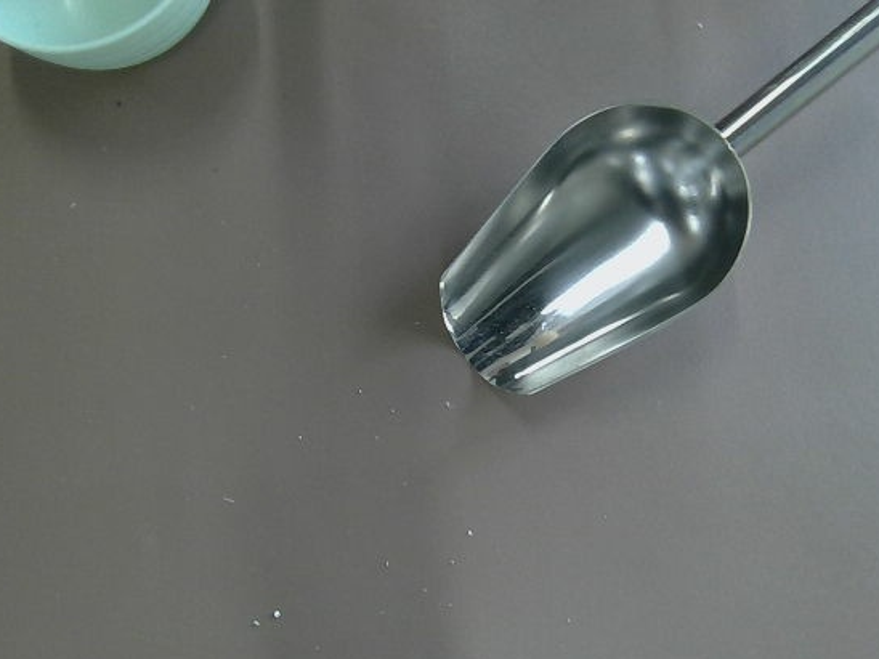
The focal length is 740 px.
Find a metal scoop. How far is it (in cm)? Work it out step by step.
Location: (602, 249)
Opposite edges: (451, 337), (844, 74)
Size in pixels = √((844 - 451)² + (337 - 74)²) = 473 px
Actual size ≈ 20.6 cm
Depth = focal length × actual size / size in pixels = 740 × 20.6 / 473 = 32.2 cm
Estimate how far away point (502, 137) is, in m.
0.372
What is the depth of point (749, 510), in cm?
35.0
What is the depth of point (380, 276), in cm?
37.1
